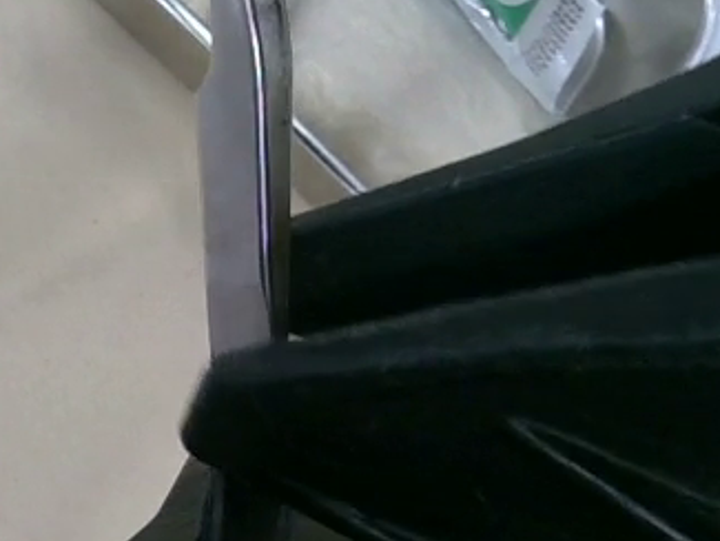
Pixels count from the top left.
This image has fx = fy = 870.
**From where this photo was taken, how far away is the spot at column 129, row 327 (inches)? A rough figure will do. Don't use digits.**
Ten inches

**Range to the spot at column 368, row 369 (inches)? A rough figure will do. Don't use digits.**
Four inches

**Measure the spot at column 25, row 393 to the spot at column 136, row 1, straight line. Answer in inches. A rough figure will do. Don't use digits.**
Four inches

